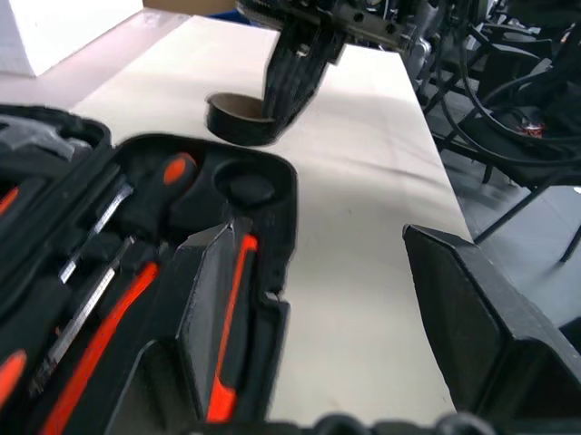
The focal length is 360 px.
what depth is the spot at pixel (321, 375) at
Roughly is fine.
7 inches
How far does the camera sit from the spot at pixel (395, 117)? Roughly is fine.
17 inches
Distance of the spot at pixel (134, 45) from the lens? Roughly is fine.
19 inches
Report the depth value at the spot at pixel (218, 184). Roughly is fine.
10 inches
